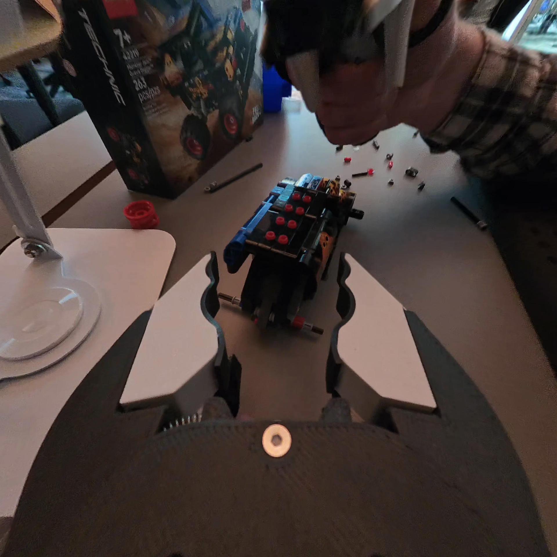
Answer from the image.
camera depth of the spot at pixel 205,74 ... 273 millimetres
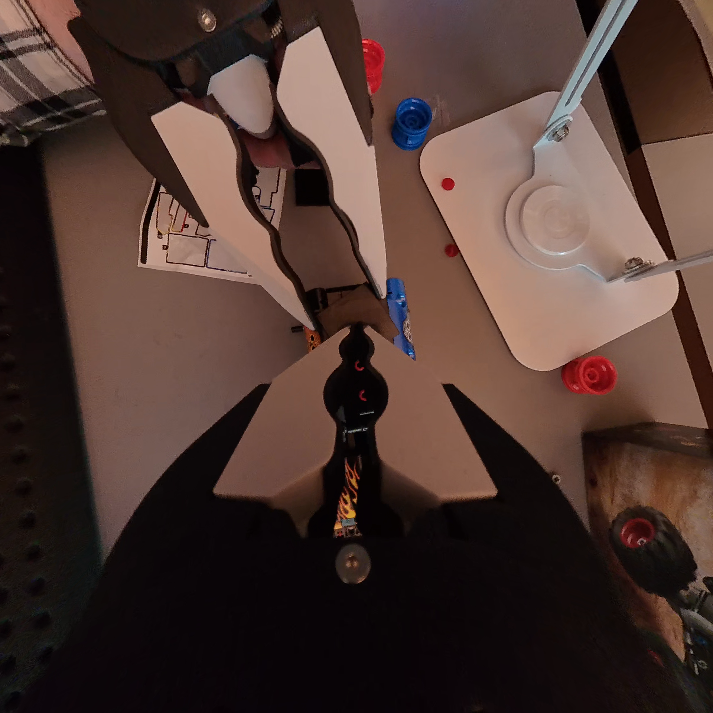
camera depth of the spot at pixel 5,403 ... 208 millimetres
